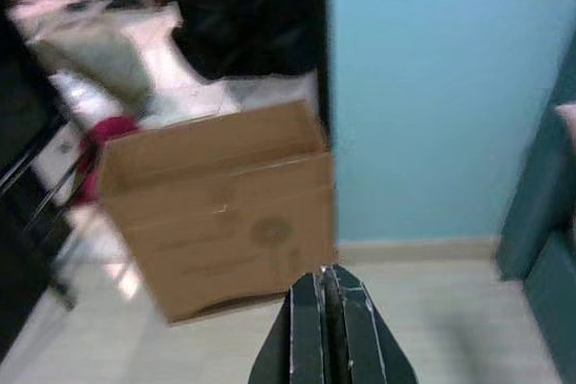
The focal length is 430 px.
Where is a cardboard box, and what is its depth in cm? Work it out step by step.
Pixel: (219, 203)
Opposite edges: (124, 236), (332, 179)
Apparent span = √((332 − 124)² + (236 − 179)²) = 216 px
Actual span ≈ 40.2 cm
Distance = focal length × actual span ÷ apparent span = 430 × 40.2 ÷ 216 = 80.0 cm
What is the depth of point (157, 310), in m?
1.045
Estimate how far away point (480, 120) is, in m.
0.818
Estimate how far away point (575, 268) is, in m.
0.791
